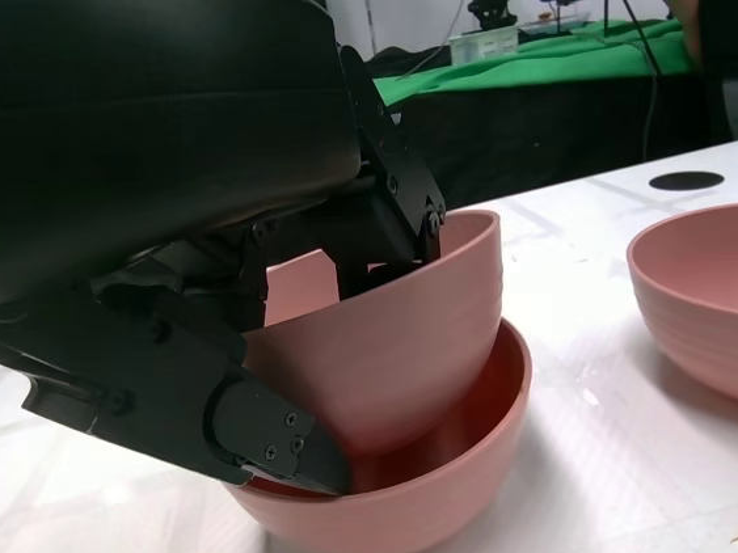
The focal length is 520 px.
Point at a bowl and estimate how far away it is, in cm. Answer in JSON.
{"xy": [422, 490], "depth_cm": 13.9}
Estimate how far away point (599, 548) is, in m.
0.172
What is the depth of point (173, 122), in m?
0.065
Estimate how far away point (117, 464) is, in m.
0.267
